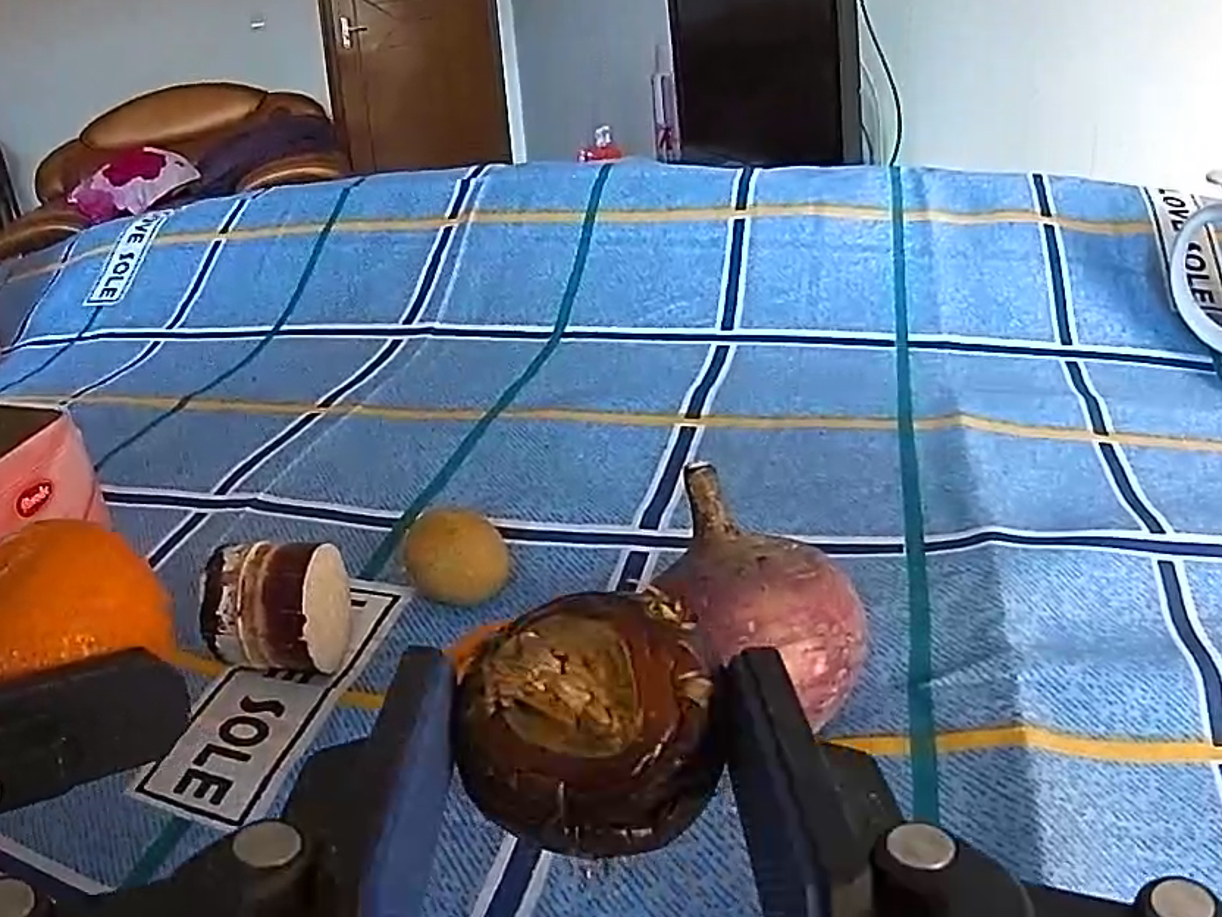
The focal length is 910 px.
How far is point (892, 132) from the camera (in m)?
1.64
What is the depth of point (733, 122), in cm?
192.5
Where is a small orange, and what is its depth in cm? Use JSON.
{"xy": [55, 591], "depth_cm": 12.3}
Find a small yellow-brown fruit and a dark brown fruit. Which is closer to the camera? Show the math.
Small yellow-brown fruit: at (454, 557), depth ≈ 23.8 cm
Dark brown fruit: at (585, 744), depth ≈ 10.5 cm
Compare the depths: 10.5 < 23.8
Closer to the camera: dark brown fruit
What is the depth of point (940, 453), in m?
0.29
